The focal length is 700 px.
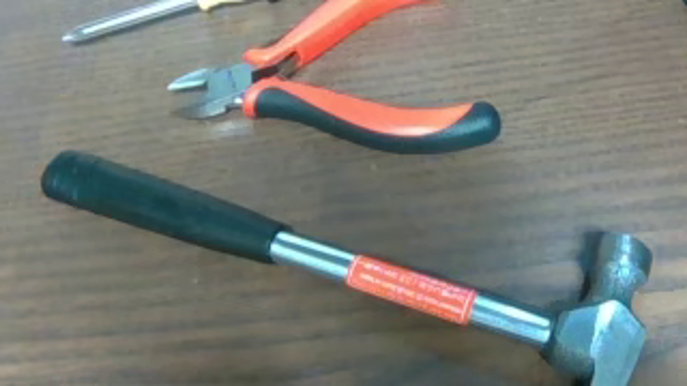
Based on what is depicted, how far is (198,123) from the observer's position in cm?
24.0

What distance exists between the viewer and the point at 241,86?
0.768ft

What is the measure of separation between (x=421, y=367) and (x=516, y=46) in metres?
0.117

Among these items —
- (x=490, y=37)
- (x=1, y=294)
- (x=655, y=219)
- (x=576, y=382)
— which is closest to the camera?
(x=576, y=382)

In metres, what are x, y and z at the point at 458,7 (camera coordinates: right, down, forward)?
(0.042, -0.067, 0.250)

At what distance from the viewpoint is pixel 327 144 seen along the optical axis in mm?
227

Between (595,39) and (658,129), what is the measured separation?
0.042m

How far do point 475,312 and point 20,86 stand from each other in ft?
0.604

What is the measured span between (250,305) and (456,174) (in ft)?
0.240

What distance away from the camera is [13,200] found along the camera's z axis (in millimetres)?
235

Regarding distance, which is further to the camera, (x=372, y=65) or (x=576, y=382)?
(x=372, y=65)

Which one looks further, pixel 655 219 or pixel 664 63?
pixel 664 63

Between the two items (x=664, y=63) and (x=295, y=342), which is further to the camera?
(x=664, y=63)

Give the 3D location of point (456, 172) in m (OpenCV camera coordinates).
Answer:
(0.035, -0.006, 0.215)

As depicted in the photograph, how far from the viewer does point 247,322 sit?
7.88 inches

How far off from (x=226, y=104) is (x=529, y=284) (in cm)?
11.4

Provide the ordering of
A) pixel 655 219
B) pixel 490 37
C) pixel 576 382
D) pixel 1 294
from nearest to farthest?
pixel 576 382 < pixel 655 219 < pixel 1 294 < pixel 490 37

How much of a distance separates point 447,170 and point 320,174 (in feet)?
0.131

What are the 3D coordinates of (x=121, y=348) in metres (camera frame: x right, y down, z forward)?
(-0.062, 0.044, 0.202)

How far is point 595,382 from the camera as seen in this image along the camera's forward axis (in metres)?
0.162

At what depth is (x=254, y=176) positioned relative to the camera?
225 millimetres

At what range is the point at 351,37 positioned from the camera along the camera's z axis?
0.820ft

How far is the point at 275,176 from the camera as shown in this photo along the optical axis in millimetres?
224
